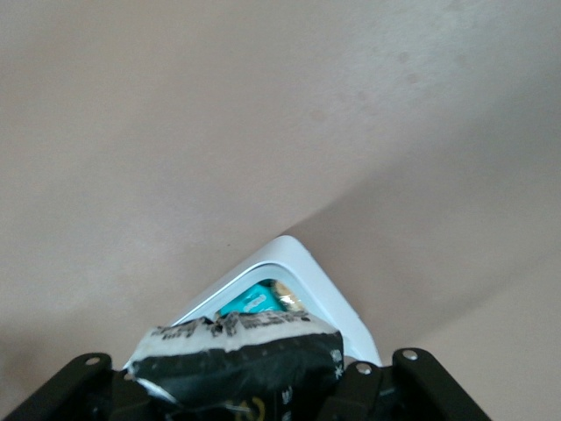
- What's the straight distance from the crumpled black wrapper @ column 237, row 365 over to the spot at pixel column 328, row 189 in centimetres?
- Just about 24.3cm.
- Distance of the crumpled black wrapper @ column 237, row 365 from the lens in centimetres?
- Roughly 8.8cm from the viewpoint.
- Depth to the spot at pixel column 476, row 396, please. Report lengths in centimetres.
- It's roughly 32.8cm from the lens.
- what is distance of the spot at pixel column 117, row 49 to the camera
Report lengths in centimetres.
- It's about 32.3cm away.
- Estimate how far from the lens the spot at pixel column 328, row 189 is. Report lengths in centimetres.
- The depth is 31.7cm.
